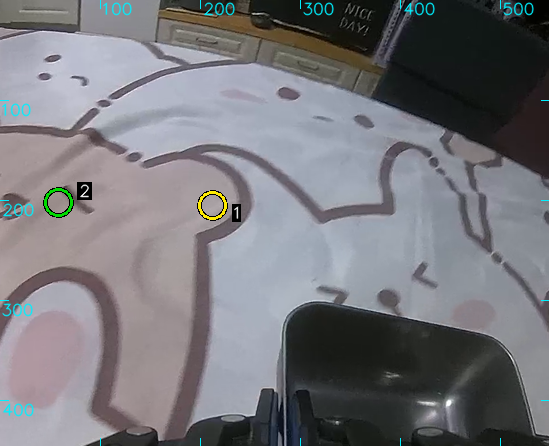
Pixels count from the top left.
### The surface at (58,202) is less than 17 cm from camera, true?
No.

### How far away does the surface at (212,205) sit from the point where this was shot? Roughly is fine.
Approx. 33 cm.

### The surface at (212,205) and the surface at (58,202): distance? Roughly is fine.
Approx. 12 cm.

